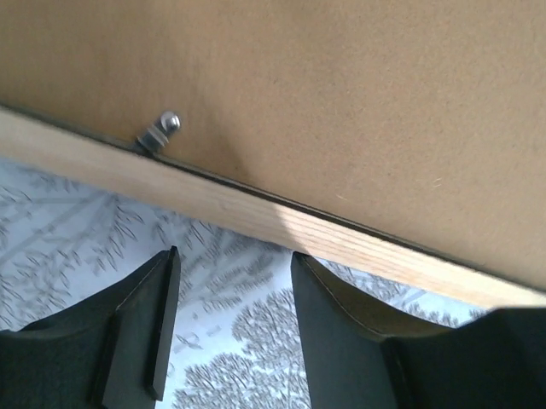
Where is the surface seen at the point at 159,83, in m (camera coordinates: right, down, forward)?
(-0.040, -0.042, 0.125)

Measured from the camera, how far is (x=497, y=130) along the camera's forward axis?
157mm

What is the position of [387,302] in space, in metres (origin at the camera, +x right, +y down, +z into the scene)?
(0.053, 0.046, 0.177)

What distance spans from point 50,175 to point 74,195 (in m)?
0.011

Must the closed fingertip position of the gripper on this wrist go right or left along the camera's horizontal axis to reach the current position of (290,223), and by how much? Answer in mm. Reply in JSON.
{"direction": "right", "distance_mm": 22}

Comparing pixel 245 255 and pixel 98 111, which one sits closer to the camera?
pixel 98 111

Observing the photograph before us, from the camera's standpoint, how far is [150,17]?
0.386 ft

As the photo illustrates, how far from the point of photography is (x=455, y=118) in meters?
0.151

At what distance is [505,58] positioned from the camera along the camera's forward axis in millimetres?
146

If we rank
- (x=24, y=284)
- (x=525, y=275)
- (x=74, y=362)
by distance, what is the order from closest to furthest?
(x=74, y=362)
(x=24, y=284)
(x=525, y=275)

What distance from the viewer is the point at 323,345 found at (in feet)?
0.297

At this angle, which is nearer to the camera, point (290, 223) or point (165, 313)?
point (165, 313)

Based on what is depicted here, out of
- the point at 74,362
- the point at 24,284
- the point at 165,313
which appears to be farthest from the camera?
the point at 24,284

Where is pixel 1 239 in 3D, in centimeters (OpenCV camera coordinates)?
(-10.5, 1.4, 13.2)

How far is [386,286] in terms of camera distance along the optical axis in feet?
0.573

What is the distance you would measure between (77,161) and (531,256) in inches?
8.07

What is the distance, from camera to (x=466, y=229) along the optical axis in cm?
17.1

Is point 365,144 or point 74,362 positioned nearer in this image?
point 74,362

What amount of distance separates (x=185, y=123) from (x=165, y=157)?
15 mm

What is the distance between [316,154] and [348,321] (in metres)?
0.081

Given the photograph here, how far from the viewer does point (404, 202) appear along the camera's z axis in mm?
160

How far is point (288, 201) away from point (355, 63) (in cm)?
5.7

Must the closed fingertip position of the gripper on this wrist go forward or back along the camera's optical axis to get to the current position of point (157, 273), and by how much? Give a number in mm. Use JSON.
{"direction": "back", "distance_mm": 40}

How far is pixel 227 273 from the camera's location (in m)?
0.156

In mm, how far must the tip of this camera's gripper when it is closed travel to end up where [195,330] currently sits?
44

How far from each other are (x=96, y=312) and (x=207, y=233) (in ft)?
0.235

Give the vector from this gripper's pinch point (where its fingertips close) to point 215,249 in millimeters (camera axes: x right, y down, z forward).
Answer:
(-9, -2, 3)
